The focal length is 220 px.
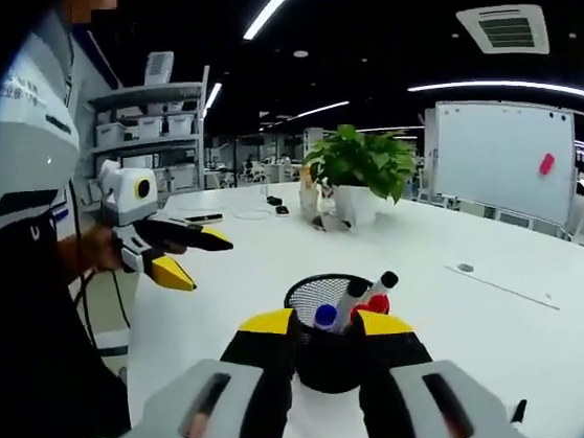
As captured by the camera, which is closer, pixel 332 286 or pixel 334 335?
pixel 334 335

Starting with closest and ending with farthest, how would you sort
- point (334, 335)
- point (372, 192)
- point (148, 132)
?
point (334, 335), point (372, 192), point (148, 132)

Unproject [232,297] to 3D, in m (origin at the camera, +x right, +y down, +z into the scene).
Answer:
(-0.104, 0.135, 0.355)

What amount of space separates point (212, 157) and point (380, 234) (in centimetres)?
510.0

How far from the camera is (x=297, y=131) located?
5.403 meters

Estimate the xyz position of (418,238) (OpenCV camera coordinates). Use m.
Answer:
(0.361, 0.061, 0.561)

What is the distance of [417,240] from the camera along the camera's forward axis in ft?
1.783

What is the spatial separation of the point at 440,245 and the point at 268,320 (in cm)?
58.3

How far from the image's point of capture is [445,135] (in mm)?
1055

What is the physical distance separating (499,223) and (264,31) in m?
3.335

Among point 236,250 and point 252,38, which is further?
point 252,38

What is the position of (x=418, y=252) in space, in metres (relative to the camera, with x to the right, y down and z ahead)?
(0.308, 0.086, 0.476)

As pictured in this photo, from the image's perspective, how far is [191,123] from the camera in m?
2.080

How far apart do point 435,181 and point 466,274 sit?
1.077 metres

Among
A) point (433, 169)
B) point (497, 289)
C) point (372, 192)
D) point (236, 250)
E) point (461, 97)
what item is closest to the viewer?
point (497, 289)

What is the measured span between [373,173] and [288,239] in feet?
1.029

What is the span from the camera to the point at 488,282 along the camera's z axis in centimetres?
29.2

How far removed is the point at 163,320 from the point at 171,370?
0.362ft

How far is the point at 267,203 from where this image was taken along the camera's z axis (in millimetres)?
1082

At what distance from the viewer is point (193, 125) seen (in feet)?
6.988

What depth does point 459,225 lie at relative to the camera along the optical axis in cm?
64.6

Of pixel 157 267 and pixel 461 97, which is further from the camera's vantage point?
pixel 461 97

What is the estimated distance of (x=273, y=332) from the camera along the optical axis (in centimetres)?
8.1
